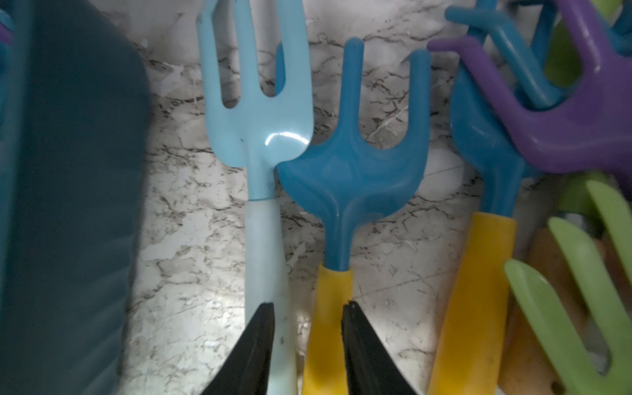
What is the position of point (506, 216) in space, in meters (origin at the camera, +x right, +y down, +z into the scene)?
(0.096, 0.011, 0.107)

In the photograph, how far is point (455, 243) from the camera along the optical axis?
0.126 meters

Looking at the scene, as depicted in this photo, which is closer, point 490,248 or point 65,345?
point 65,345

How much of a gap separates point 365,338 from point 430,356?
0.085 meters

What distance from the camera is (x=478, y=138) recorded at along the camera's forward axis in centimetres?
10.6

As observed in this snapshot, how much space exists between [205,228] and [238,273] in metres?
0.031

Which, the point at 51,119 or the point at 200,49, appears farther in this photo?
the point at 200,49

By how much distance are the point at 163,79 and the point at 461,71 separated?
0.536 feet

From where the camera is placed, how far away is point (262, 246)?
0.351 feet

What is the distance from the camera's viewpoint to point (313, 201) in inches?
4.30

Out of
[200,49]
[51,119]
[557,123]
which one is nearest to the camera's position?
[51,119]

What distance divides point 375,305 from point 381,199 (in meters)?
0.062

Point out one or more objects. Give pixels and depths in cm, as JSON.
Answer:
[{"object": "pale blue rake", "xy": [260, 119], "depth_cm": 10.8}]

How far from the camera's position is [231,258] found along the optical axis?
13.0 centimetres

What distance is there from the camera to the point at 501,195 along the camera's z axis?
10.7cm

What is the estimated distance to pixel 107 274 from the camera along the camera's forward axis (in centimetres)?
10.3

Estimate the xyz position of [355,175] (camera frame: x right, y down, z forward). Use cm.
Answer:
(2.2, -0.7, 10.4)

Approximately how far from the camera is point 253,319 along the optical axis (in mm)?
83
